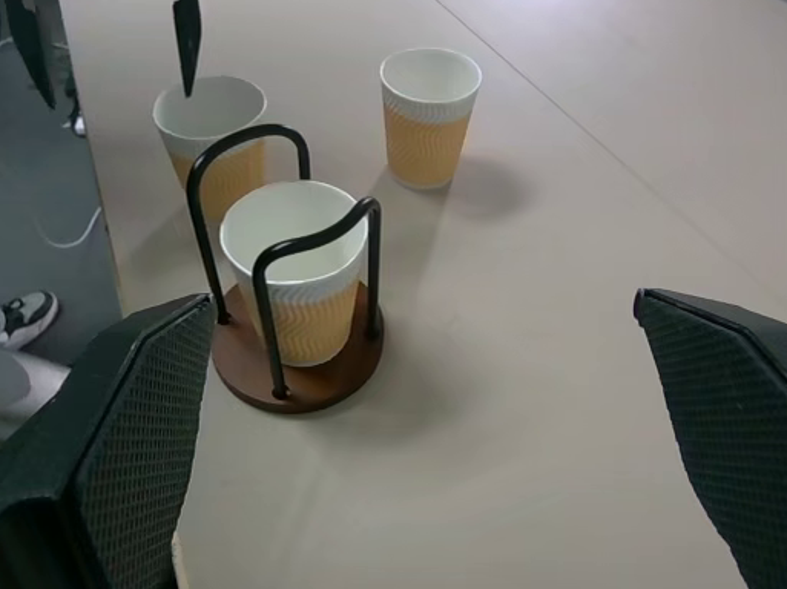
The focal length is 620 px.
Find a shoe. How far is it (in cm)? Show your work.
Pixel: (28, 315)
Edges: (11, 301), (36, 338)
Apparent size = √((36 − 11)² + (338 − 301)²) = 45 px
True size ≈ 10.0 cm
Distance = focal length × true size / apparent size = 620 × 10.0 / 45 = 137.8 cm
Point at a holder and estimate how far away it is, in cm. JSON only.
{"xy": [247, 367], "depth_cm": 34.6}
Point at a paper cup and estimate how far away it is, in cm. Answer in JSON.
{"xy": [312, 284], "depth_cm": 28.1}
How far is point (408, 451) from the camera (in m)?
0.321
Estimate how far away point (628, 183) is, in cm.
47.4
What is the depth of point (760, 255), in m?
0.423
